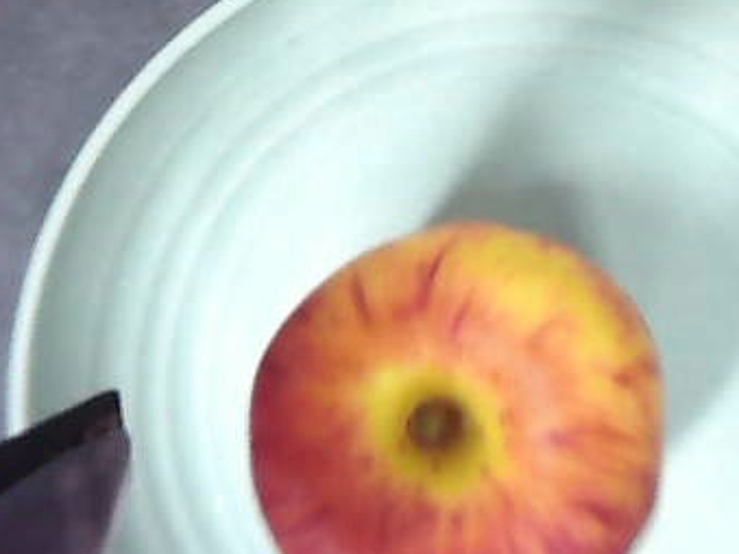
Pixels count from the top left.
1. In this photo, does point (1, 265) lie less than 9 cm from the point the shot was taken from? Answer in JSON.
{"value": false}
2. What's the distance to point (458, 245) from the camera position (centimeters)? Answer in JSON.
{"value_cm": 15.3}
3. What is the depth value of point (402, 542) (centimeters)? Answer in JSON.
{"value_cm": 14.9}
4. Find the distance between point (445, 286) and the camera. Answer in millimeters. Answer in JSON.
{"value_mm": 149}
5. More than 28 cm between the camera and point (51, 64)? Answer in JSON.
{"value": false}
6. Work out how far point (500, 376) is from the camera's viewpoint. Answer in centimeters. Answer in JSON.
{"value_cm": 14.5}
